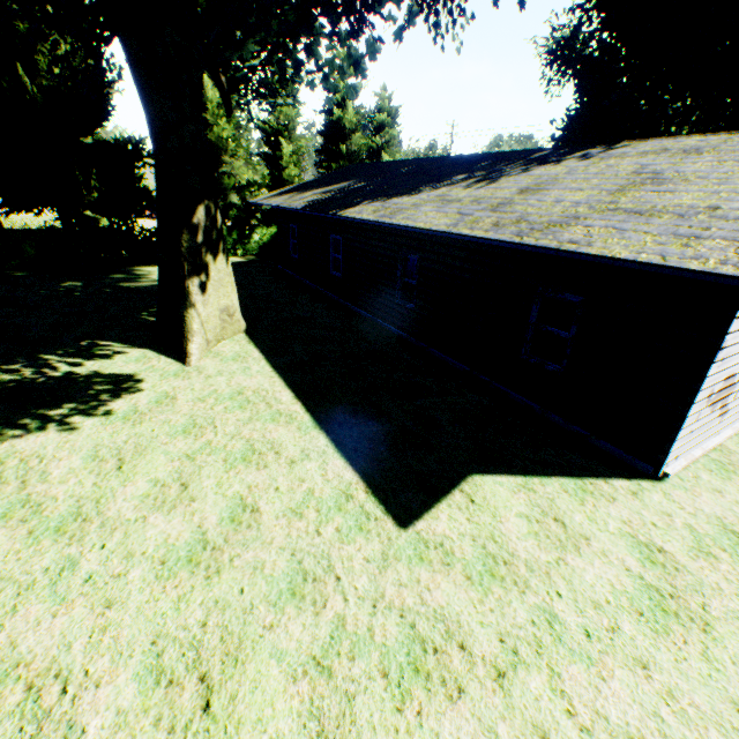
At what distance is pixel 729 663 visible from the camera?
3822mm

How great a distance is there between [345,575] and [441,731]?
1698 mm

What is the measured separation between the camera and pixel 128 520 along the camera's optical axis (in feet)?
16.7

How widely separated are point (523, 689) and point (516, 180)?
1037 cm

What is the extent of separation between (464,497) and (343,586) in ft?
7.73

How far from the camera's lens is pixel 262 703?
3.34 m

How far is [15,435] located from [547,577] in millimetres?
8904

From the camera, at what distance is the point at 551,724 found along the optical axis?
3.30 metres

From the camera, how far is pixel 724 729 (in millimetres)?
3332

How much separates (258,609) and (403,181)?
13630mm

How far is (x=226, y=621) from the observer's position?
13.0ft

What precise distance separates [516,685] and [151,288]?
18297 mm

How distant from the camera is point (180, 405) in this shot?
7781mm

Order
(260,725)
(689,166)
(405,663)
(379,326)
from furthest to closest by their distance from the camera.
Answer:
(379,326) → (689,166) → (405,663) → (260,725)

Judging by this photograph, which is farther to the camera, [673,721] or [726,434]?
[726,434]

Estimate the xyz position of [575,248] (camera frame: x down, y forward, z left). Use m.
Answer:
(-1.82, 5.58, -3.11)

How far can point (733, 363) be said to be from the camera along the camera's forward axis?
19.6 feet

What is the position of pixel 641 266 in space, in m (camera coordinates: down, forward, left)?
(-1.38, 4.92, -3.62)

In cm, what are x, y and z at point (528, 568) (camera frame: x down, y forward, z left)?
(254, 470, -202)

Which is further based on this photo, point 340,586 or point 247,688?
point 340,586

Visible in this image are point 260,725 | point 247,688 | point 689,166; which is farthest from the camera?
point 689,166

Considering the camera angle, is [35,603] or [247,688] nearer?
[247,688]

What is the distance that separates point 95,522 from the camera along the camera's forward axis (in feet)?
16.5
